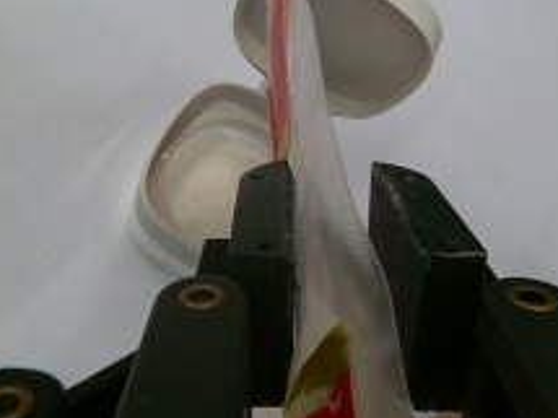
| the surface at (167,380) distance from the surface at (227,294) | 1.7 centimeters |
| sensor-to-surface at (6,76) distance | 31.4 centimeters |
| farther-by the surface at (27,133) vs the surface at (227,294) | 23.7 centimeters |
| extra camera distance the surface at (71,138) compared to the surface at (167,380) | 25.7 centimeters |
